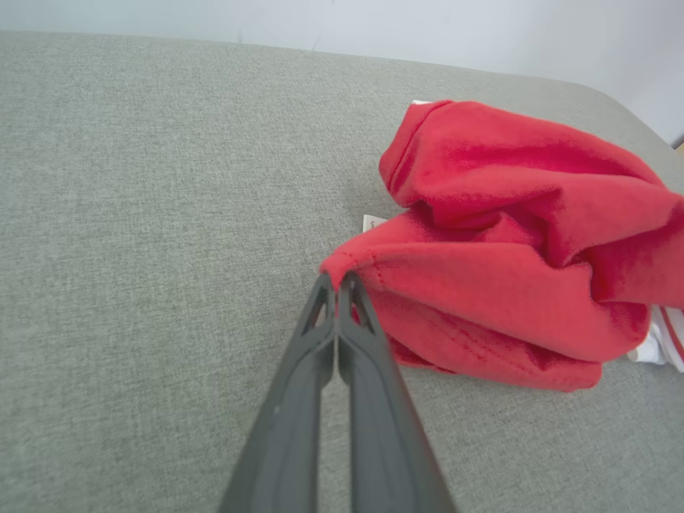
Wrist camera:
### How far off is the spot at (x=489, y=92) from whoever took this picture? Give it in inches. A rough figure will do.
15 inches

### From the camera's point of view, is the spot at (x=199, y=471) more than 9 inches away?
nope

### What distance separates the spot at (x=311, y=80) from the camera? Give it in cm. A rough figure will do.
27 centimetres

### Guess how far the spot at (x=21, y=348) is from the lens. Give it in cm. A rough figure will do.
11 centimetres

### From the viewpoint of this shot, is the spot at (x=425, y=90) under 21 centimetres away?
nope

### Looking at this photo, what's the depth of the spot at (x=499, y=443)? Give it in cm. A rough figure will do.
15 centimetres

